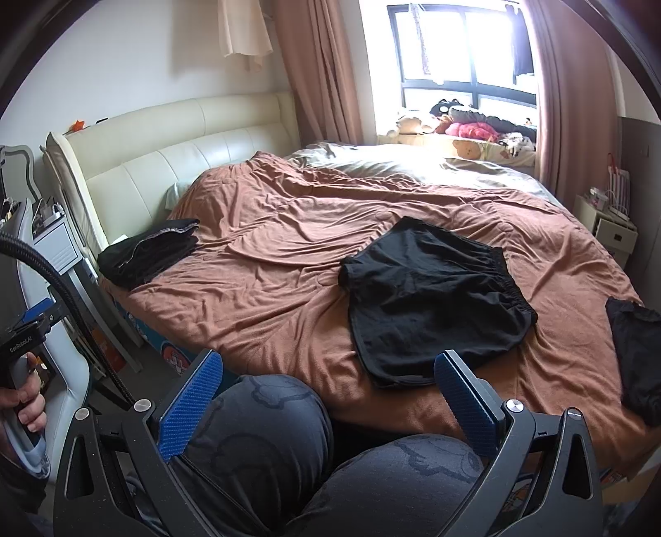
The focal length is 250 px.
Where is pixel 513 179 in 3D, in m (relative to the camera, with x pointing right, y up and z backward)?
(0.959, 0.524, -1.021)

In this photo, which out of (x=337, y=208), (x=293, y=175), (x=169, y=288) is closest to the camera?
(x=169, y=288)

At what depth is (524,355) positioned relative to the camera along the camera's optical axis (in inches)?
10.62

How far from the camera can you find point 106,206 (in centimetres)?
87.4

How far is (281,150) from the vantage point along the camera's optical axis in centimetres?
166.7

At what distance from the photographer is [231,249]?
0.649 m

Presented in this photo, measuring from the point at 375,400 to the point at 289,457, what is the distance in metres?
0.113

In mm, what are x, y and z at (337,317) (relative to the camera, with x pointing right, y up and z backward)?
(17, -51, -387)

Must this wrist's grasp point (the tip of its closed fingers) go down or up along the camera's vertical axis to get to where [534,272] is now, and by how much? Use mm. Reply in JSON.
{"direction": "up", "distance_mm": 56}

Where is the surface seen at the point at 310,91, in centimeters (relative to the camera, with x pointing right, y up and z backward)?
(-10.4, 129.7, -144.9)

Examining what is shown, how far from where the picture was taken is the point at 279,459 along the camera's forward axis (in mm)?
193

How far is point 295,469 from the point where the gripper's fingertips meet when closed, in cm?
15.1

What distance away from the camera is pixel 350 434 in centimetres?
27.4

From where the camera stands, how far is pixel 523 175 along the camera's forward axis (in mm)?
1133

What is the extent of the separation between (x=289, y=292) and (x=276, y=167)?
2.821 ft

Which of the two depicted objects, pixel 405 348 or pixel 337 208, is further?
pixel 337 208

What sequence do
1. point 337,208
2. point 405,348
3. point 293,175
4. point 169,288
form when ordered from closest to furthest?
point 405,348
point 169,288
point 337,208
point 293,175

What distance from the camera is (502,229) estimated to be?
548 millimetres

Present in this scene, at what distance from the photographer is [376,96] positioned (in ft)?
4.702

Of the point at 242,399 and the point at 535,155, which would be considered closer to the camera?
the point at 242,399

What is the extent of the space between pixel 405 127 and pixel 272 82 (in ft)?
3.299

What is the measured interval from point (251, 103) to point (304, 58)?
0.501 meters

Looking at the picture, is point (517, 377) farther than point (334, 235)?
No

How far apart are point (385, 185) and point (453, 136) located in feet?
3.498

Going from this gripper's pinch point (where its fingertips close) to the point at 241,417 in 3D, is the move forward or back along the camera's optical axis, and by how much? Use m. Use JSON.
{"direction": "forward", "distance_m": 0.075}

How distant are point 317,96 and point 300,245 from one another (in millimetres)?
1432

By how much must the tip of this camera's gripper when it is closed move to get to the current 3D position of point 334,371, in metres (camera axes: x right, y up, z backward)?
(0.010, -0.068, -0.172)
